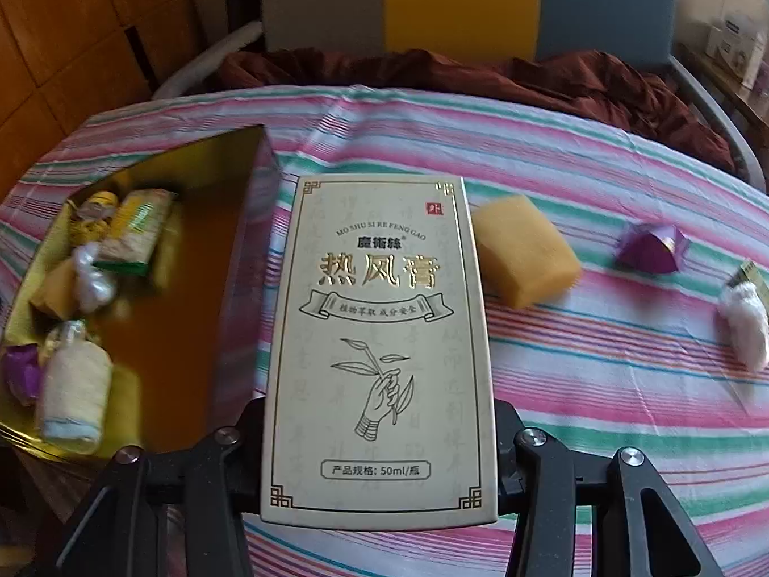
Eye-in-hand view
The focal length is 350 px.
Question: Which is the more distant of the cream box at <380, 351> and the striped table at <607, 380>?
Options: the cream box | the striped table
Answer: the striped table

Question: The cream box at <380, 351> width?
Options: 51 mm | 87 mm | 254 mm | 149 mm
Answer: 51 mm

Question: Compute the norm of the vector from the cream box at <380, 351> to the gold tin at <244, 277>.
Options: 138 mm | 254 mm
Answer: 138 mm

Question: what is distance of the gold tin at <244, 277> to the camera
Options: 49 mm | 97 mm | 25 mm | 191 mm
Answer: 191 mm

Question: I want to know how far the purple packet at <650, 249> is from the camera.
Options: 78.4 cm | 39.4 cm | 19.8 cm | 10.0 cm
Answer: 19.8 cm

